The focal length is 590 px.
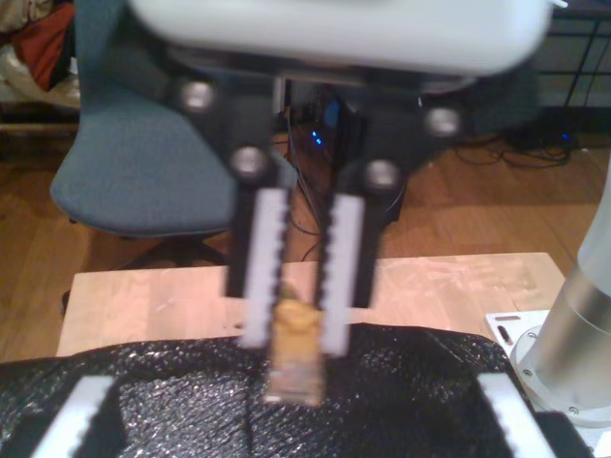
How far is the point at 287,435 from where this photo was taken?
461 mm

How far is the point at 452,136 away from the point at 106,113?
1.368m

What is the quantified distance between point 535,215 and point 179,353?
171.5 cm

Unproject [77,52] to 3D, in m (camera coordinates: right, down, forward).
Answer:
(-0.490, -0.379, 1.287)

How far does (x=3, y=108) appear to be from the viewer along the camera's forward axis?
6.721 feet

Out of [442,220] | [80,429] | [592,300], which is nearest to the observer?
[80,429]

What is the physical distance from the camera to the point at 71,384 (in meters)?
0.471

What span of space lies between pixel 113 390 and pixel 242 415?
14.37 inches

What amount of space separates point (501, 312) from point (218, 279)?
0.333m

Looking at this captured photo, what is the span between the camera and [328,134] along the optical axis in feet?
5.547

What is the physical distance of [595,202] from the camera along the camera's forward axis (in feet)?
6.754

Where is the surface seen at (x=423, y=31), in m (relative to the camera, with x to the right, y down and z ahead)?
(0.025, -0.041, 0.124)

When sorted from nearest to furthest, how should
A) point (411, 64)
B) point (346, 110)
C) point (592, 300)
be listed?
1. point (411, 64)
2. point (592, 300)
3. point (346, 110)

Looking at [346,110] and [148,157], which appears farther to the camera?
[346,110]

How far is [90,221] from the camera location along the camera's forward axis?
1.136 meters

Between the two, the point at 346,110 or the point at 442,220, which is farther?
the point at 442,220

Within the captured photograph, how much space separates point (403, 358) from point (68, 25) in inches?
60.44

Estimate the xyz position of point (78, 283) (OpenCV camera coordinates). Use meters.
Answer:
(-0.254, 0.061, 0.667)

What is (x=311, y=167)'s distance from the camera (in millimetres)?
1905

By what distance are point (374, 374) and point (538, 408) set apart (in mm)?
192

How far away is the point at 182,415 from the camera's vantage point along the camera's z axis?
0.462 metres

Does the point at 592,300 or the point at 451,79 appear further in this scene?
the point at 592,300

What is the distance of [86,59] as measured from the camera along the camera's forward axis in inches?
51.19
